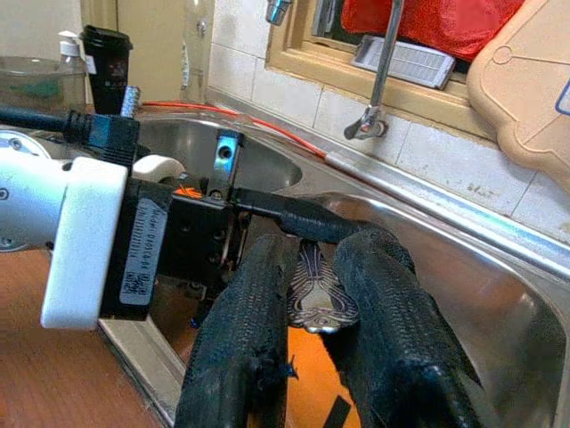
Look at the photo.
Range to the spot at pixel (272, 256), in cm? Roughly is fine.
8 cm
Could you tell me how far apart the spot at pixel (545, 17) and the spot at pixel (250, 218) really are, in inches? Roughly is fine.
19 in
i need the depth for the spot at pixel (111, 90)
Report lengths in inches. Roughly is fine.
26 in
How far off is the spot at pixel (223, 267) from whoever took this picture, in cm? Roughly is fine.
15 cm
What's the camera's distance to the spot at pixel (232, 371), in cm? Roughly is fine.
6 cm
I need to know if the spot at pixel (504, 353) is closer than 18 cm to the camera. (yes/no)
no
